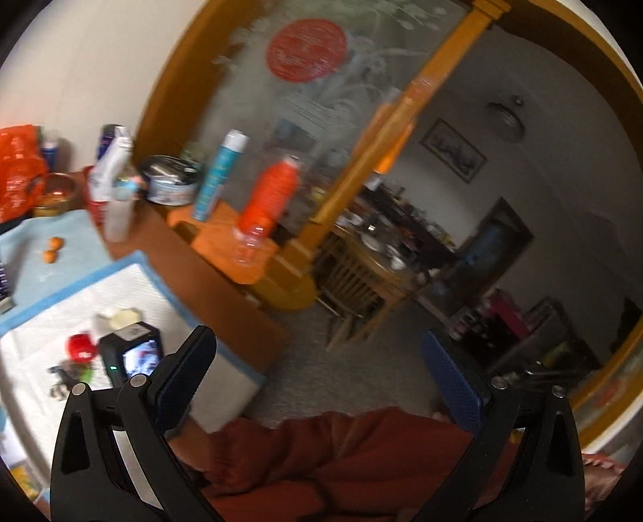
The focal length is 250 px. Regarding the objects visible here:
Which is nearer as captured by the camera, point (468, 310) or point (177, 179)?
point (177, 179)

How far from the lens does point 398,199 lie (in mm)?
3270

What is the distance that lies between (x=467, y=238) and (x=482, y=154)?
132.7cm

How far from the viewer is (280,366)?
5.144 ft

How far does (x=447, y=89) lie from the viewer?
249.5cm

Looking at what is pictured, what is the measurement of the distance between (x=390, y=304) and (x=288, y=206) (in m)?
1.367

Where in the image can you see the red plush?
[82, 347]

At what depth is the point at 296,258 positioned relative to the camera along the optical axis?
0.788 meters

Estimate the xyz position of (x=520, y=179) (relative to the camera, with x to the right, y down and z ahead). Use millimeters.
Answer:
(3019, -1237, 2634)

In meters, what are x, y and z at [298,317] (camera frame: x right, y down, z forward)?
(-0.170, 0.459, 2.038)

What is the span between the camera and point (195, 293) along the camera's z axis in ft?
1.961

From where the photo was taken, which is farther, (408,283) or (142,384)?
(408,283)

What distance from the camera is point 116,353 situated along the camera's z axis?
0.167 m

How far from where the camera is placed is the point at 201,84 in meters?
0.709

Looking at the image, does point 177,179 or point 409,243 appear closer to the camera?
point 177,179

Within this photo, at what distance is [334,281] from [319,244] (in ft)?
4.269

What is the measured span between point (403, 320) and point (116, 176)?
10.844 ft

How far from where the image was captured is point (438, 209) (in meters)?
3.305
